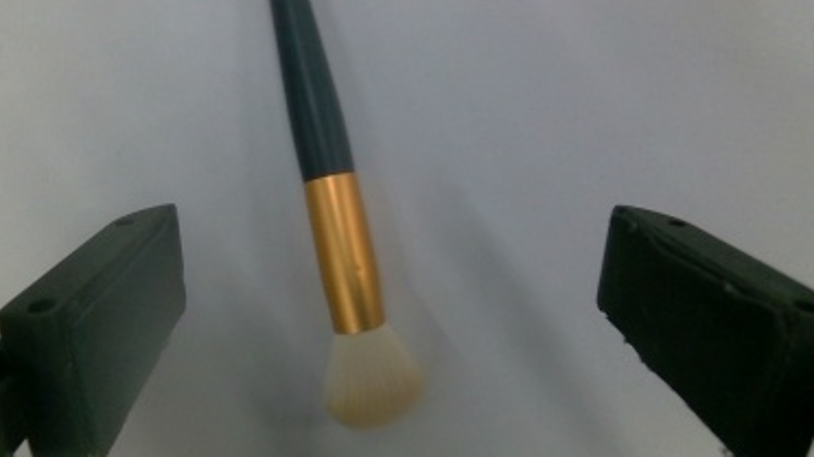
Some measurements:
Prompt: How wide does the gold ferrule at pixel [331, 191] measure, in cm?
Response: 1.6

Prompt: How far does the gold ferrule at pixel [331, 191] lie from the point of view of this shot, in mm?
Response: 140

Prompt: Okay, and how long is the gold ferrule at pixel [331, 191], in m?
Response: 0.045

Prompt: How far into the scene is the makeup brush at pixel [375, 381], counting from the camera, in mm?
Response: 157

